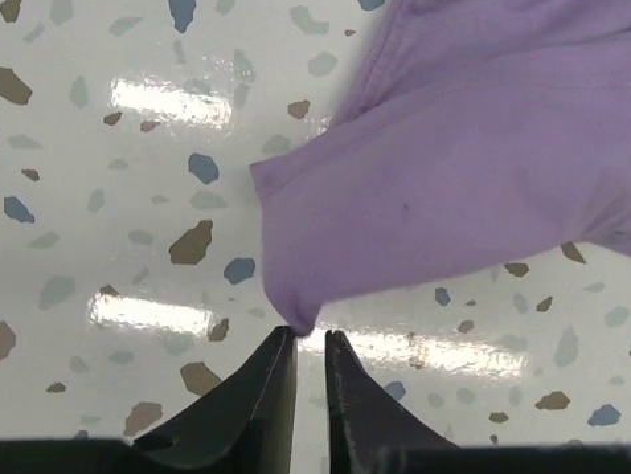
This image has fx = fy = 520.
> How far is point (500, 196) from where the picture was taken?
Relative to the camera, point (500, 196) sits at a depth of 22.2 cm.
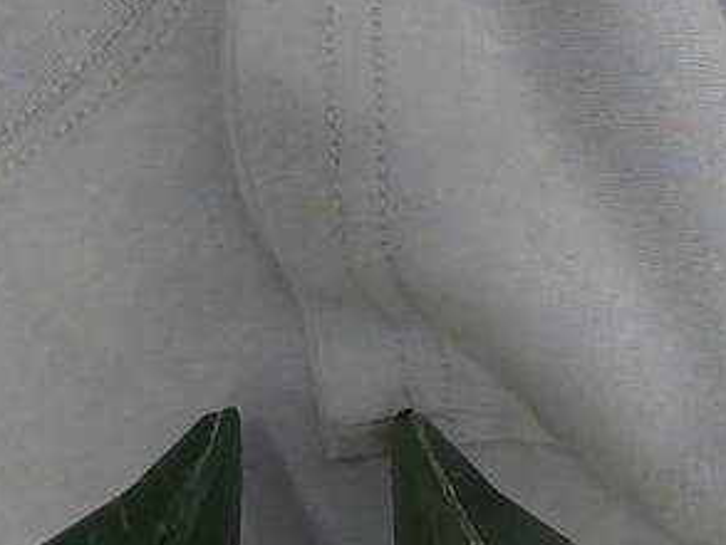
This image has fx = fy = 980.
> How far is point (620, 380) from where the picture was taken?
Relative to the camera, point (620, 380) sits at a depth of 13.3 cm.
